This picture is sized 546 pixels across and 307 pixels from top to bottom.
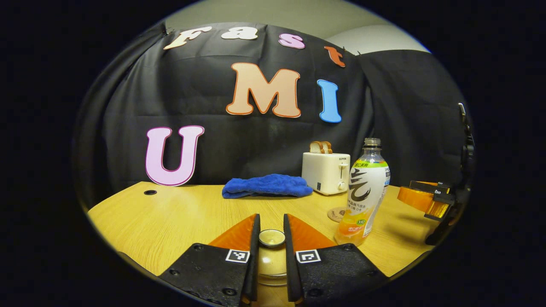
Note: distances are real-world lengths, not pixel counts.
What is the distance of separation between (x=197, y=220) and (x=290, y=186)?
30.4cm

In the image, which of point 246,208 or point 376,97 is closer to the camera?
point 246,208

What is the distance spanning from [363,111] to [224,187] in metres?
0.995

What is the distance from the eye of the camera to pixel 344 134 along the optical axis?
2.363 ft

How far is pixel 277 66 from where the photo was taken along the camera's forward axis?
593 mm

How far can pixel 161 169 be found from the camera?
16.69 inches

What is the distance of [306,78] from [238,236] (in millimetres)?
824

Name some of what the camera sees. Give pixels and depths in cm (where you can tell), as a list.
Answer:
- uncapped water bottle [362, 188]
- wooden table [179, 213]: 25.0 cm
- blue cloth [266, 186]: 42.1 cm
- round cork coaster [335, 213]: 27.5 cm
- cream teacup lid [271, 238]

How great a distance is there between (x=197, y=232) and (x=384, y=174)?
0.325 metres

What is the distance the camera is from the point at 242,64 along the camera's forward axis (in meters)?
0.532

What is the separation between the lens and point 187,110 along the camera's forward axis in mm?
479

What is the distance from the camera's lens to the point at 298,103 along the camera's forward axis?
643 millimetres

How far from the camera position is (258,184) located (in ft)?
1.388

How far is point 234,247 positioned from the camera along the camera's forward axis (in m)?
0.082

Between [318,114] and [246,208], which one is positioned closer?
[246,208]

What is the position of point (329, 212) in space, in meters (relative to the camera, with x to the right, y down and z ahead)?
(0.140, 0.162, 0.290)

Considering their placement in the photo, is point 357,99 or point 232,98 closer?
point 232,98

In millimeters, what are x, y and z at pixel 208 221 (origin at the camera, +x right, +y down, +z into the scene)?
(-142, 167, 248)
